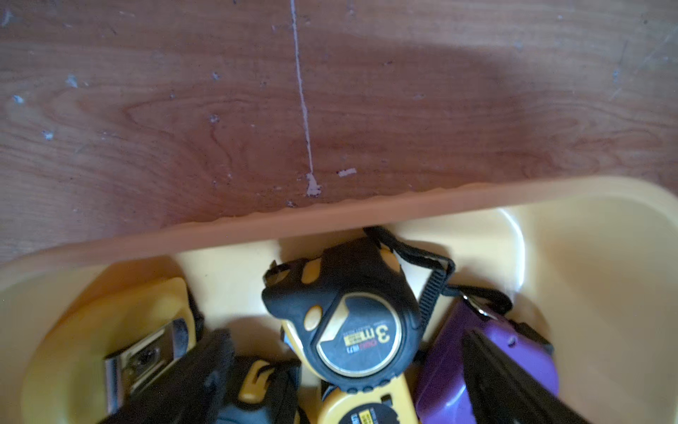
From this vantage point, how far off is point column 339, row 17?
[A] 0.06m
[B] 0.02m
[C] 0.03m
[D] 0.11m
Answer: D
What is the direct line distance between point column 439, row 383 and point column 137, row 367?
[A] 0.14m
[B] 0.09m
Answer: A
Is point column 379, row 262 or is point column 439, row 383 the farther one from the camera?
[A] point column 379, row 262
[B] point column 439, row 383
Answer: B
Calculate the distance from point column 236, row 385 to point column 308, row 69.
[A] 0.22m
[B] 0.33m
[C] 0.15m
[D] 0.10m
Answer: C
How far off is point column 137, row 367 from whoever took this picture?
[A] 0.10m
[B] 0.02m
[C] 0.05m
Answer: A
